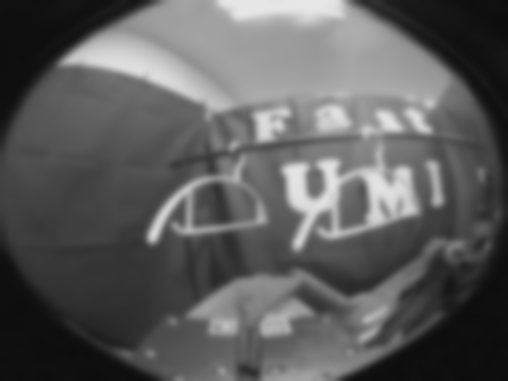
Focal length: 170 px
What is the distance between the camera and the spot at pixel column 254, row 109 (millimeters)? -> That's 1198 millimeters.
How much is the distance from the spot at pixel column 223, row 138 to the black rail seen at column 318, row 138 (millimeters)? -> Approximately 1037 millimeters.
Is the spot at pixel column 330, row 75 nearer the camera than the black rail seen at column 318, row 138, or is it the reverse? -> The black rail seen at column 318, row 138, by the look of it.
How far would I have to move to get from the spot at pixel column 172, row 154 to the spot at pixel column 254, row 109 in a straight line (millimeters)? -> That's roughly 741 millimeters.
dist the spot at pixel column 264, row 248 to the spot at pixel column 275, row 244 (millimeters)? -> Best guess: 61 millimeters.
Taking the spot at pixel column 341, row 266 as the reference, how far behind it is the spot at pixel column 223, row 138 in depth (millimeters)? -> Depth difference is 568 millimeters.
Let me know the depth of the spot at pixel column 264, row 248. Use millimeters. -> I'd estimate 826 millimeters.
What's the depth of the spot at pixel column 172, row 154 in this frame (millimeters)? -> I'd say 956 millimeters.
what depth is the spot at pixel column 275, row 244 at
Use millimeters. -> That's 817 millimeters.
